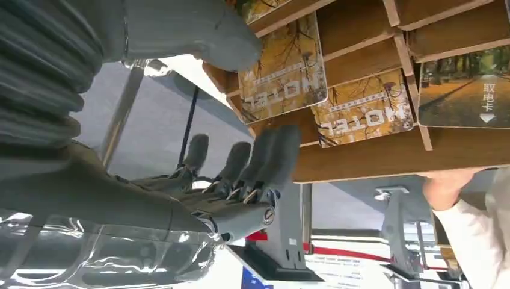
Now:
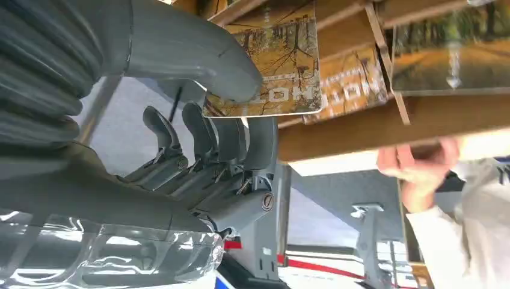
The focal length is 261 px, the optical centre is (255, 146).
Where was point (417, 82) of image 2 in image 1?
[446, 116]
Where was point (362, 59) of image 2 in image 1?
[386, 84]
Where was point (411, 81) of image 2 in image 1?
[439, 115]
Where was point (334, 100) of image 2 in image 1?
[354, 125]
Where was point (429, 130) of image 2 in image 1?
[456, 158]
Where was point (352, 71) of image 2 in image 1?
[375, 97]
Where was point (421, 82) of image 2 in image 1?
[450, 116]
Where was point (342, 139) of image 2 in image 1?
[362, 162]
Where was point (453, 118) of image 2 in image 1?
[482, 146]
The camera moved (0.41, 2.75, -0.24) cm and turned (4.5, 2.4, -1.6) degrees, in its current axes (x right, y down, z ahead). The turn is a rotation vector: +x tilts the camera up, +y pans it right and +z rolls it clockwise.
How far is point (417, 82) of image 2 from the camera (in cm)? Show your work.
Match in image 1: (446, 116)
Lens distortion: small
Without the rotation = (446, 116) rotated by (-4.5, -2.4, 1.6) degrees = (429, 142)
Disparity in y = 142 - 82 = 60 px
Pixels from centre = 142 - 146 = -4 px
Depth = (focal length · move down - pixels from centre · move ahead) / disparity = (261 · 2.75 - (-4) · (-0.24)) / 60 = (717.75 - 0.96) / 60 = 716.79 / 60 = 11.9 cm
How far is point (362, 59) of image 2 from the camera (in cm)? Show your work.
Match in image 1: (386, 84)
Lens distortion: small
Without the rotation = (386, 84) rotated by (-4.5, -2.4, 1.6) degrees = (372, 110)
Disparity in y = 110 - 59 = 51 px
Pixels from centre = 110 - 146 = -36 px
Depth = (focal length · move down - pixels from centre · move ahead) / disparity = (261 · 2.75 - (-36) · (-0.24)) / 51 = (717.75 - 8.64) / 51 = 709.11 / 51 = 13.9 cm
